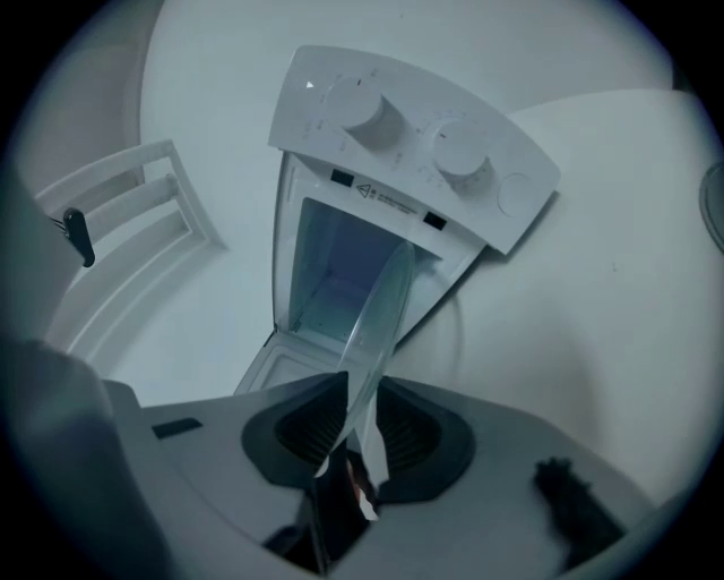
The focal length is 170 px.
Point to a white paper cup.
White paper cup not visible.
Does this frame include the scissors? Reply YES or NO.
NO.
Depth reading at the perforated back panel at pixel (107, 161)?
Not in view.
